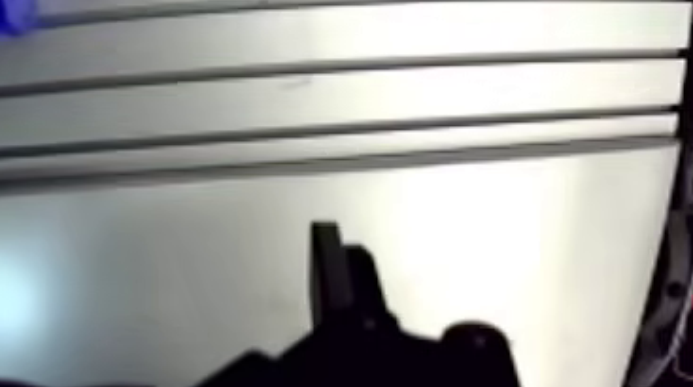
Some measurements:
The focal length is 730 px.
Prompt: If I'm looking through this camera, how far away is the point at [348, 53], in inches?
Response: 21 inches

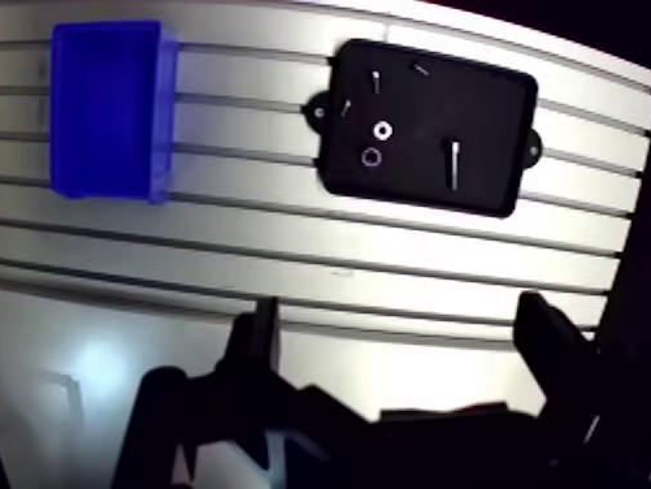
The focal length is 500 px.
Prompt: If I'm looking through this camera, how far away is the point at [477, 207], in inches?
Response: 19 inches

